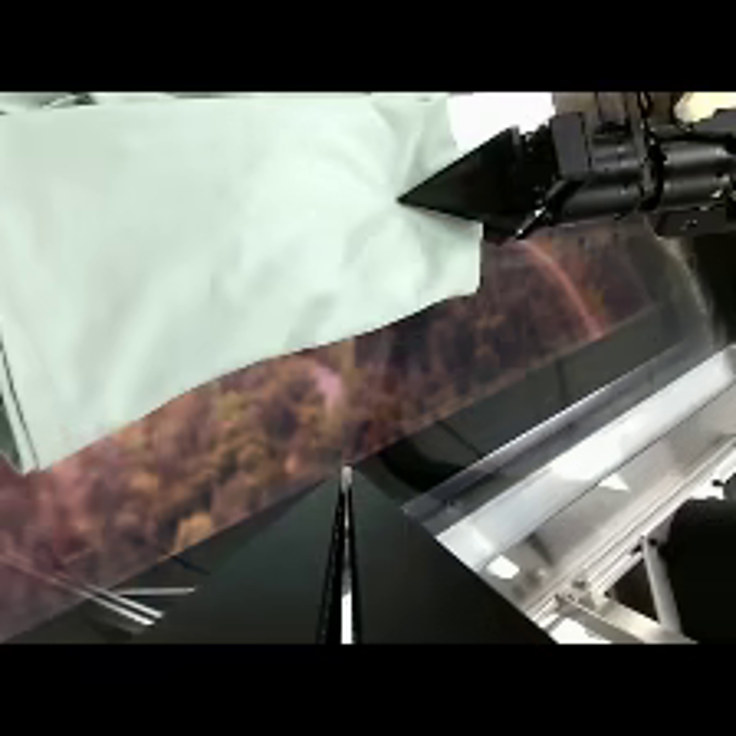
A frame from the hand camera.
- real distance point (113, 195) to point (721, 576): 55 centimetres.
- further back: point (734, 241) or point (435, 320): Point (734, 241).
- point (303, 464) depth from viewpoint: 45 centimetres.
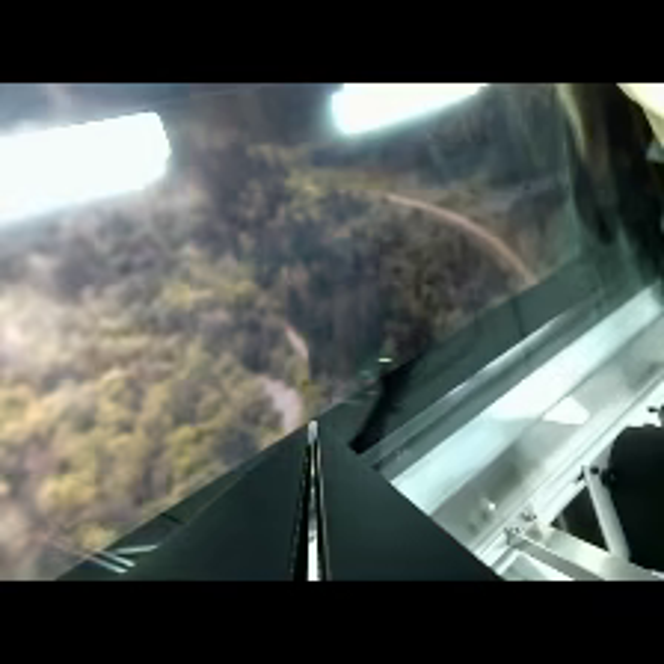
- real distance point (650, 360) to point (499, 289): 26 centimetres.
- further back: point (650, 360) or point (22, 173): Point (650, 360).
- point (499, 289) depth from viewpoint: 59 centimetres.
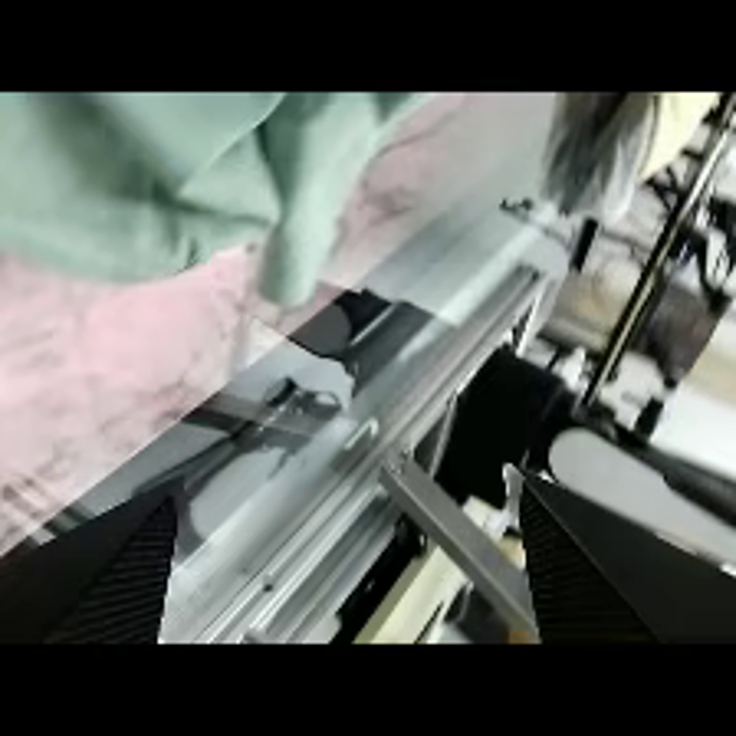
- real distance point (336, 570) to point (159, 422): 36 centimetres.
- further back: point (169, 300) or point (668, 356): Point (668, 356).
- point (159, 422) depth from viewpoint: 31 centimetres.
